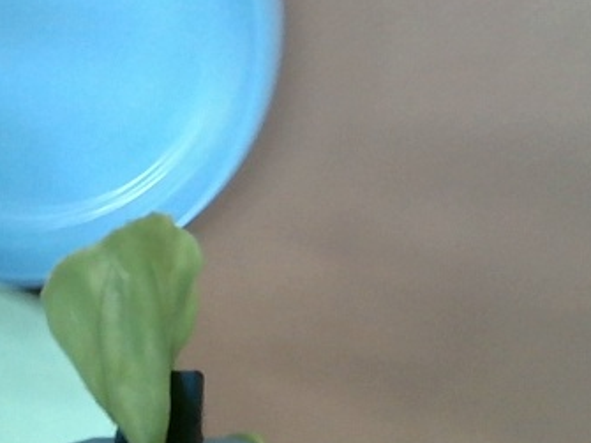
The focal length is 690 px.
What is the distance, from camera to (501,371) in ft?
1.104

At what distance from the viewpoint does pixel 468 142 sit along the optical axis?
29.7 centimetres

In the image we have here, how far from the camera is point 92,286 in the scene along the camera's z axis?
0.432ft

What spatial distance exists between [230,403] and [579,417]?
0.166 metres

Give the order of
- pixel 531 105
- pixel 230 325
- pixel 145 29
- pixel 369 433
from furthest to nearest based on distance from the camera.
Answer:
pixel 369 433 → pixel 230 325 → pixel 531 105 → pixel 145 29

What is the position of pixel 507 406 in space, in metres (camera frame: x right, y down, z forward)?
(0.098, 0.086, 0.344)

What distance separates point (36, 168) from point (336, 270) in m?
0.138

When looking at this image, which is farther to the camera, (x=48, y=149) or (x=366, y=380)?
(x=366, y=380)

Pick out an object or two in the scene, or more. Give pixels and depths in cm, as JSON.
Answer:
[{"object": "lettuce", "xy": [126, 327], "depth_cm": 12.9}]

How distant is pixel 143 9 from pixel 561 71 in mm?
173

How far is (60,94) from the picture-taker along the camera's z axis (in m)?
0.263

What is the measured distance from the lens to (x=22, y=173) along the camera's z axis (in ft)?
0.892

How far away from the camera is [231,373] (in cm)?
32.3

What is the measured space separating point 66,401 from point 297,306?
0.114 m

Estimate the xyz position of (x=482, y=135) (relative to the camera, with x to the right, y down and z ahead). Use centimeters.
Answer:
(7.8, -3.7, 29.6)

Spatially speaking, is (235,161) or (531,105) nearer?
(235,161)

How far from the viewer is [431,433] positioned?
344 mm

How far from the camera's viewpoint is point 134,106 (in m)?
0.266
